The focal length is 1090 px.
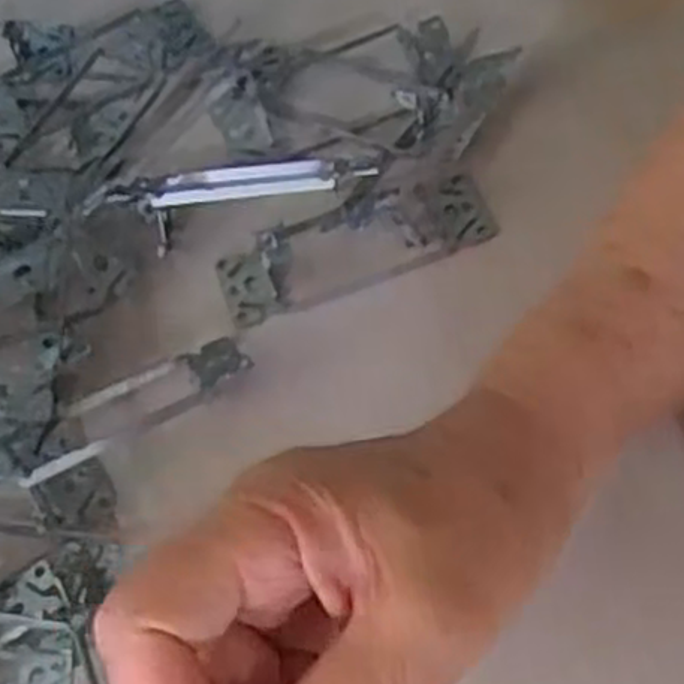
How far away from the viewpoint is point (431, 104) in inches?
18.21

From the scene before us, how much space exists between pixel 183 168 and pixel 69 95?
0.07 metres

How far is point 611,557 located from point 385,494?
124mm

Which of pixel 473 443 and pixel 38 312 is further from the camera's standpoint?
pixel 38 312

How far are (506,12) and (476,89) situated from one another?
0.207ft

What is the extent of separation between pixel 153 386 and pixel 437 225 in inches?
5.04

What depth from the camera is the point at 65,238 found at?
0.44 m

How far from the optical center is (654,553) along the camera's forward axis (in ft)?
1.20

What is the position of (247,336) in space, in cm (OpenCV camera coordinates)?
(-3.6, -0.2, 42.1)

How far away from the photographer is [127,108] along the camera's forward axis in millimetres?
484

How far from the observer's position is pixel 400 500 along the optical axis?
27.4 cm

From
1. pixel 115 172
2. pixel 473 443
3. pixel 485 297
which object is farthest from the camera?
pixel 115 172

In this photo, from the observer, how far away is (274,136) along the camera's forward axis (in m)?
0.47

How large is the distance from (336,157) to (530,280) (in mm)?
100

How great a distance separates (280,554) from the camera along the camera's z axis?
263mm

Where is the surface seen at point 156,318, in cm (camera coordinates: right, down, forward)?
(-7.1, -0.9, 42.8)

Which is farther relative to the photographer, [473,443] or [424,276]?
[424,276]

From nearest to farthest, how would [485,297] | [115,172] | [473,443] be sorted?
[473,443] < [485,297] < [115,172]

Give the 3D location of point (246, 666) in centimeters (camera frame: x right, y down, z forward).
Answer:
(-2.4, 8.1, 27.3)

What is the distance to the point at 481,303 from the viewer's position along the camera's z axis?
416 mm

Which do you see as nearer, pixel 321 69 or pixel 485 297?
pixel 485 297

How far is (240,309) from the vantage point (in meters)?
0.43

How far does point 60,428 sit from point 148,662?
0.567 feet
